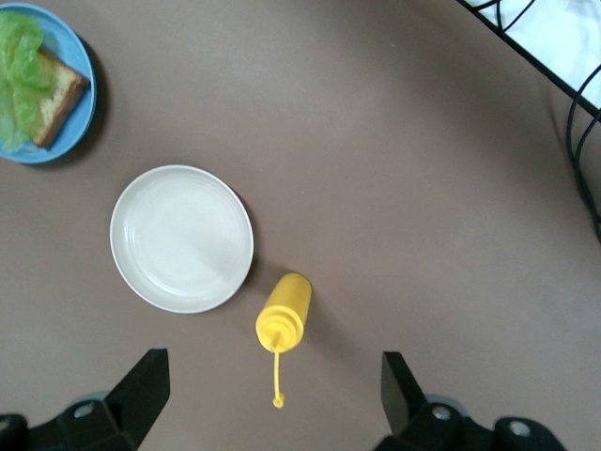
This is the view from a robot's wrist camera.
What's the z-distance of the plate located at (77, 49) from the camera? Report lengths in centimeters. Leave out the unit.
Answer:
47.0
Which object, the point at (176, 31) or the point at (446, 428), has more distance to the camera?
Answer:
point at (176, 31)
How far is the point at (320, 174) from where the picture was taken? Report lengths in centimeters. Leave out the unit.
Answer:
47.3
which one is more distant the point at (44, 294) or the point at (479, 217)
Answer:
point at (44, 294)
Which is farther out, the point at (79, 434) or the point at (374, 248)?
Answer:
point at (374, 248)
Kindly provide the distance between the point at (320, 174) and the plate located at (77, 49). Report lengths in centimeters. Leave out the unit.
Answer:
35.7
